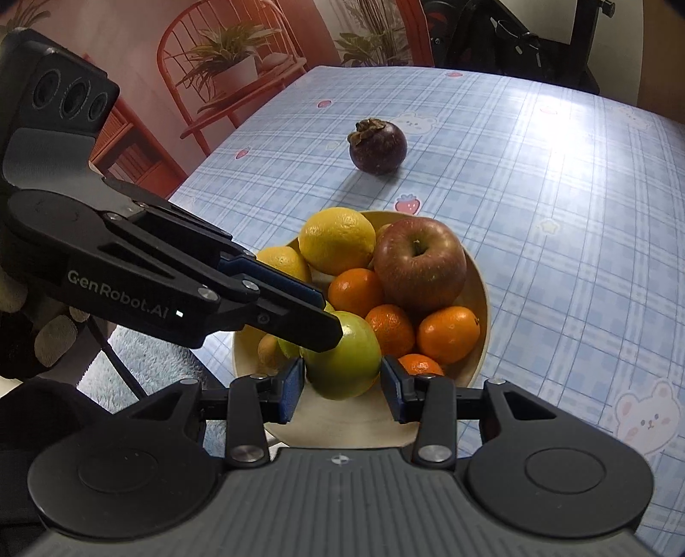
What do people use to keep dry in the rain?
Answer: An umbrella or raincoat
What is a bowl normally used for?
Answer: Holding food
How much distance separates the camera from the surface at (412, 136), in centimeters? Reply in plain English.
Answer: From the viewpoint of this photo, the surface at (412, 136) is 35.0cm away.
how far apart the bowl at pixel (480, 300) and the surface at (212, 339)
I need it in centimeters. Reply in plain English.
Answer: The bowl at pixel (480, 300) and the surface at (212, 339) sit about 24.1cm from each other.
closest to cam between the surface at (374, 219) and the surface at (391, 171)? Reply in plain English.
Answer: Checking the surface at (374, 219) against the surface at (391, 171), the one with less depth is the surface at (374, 219).
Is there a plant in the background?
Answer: Yes, there is.
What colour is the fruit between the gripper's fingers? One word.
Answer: Green
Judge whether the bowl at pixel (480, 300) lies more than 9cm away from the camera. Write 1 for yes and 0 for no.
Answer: 1
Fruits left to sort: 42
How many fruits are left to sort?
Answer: There are 42 fruits left to sort.
